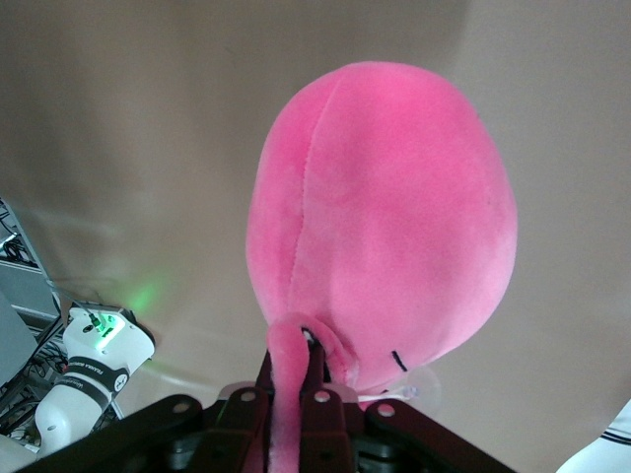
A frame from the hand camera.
Q: Along the viewing direction, how far away is the spot at pixel 218,258?
A: 67.0cm
Q: How far into the scene is the spot at pixel 85,78, counting from the camera?
A: 51.8cm
Q: Distance from the spot at pixel 218,258 to the spot at pixel 594,96?
A: 56.5cm
Q: Distance from the spot at pixel 85,78 to the spot at pixel 318,406?
A: 58.3cm
Q: If you measured straight from the spot at pixel 143,358 to the spot at pixel 308,287 with a ruler, what would you get?
A: 90.4cm
Q: What distance separates the spot at pixel 308,287 from the camera?
A: 15.4cm
Q: Determine whether the spot at pixel 318,406 is positioned at a distance of less than 5cm from the camera. Return a boolean.
A: False
Q: how far away is the spot at pixel 143,358 from the camera in this shot
A: 91.2cm
